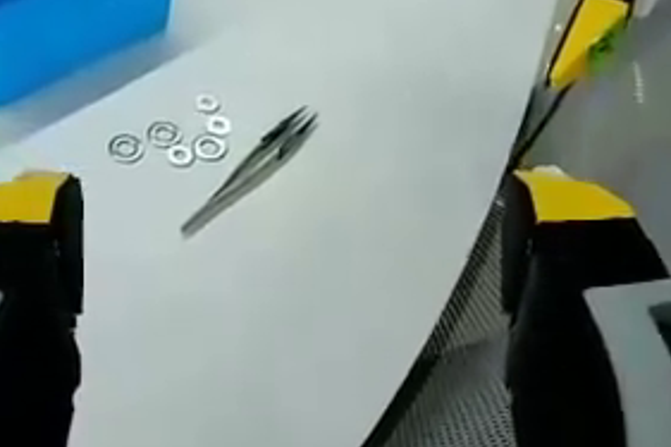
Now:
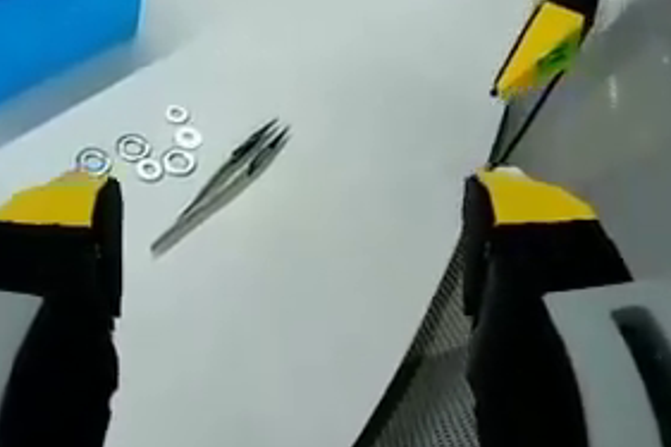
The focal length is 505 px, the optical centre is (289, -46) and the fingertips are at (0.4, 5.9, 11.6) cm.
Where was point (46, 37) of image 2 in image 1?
[80, 28]
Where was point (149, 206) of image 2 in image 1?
[179, 190]
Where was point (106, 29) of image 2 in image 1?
[137, 22]
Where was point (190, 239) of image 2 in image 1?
[219, 221]
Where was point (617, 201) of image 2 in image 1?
[642, 192]
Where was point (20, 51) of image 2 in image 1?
[53, 43]
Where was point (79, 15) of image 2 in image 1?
[113, 9]
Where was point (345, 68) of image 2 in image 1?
[371, 61]
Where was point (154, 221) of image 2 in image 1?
[183, 203]
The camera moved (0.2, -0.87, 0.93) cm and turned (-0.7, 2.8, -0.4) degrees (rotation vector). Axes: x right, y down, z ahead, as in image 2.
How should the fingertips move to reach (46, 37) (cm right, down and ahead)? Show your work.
Same point in image 1: (80, 28)
Lens distortion: too large to triangulate
Depth ≈ 27.0 cm
Right of the camera ≈ -14.3 cm
Down from the camera ≈ 4.8 cm
From the fingertips = (right, down, depth) - fingertips = (-14.3, 4.8, 27.0) - (0.4, 5.9, 11.6) = (-14.7, -1.1, 15.4) cm
Between the fingers? no
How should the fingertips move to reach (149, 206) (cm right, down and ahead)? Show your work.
Same point in image 1: (179, 190)
Lens distortion: too large to triangulate
Depth ≈ 23.1 cm
Right of the camera ≈ -7.2 cm
Down from the camera ≈ 13.0 cm
From the fingertips = (right, down, depth) - fingertips = (-7.2, 13.0, 23.1) - (0.4, 5.9, 11.6) = (-7.6, 7.1, 11.5) cm
Between the fingers? no
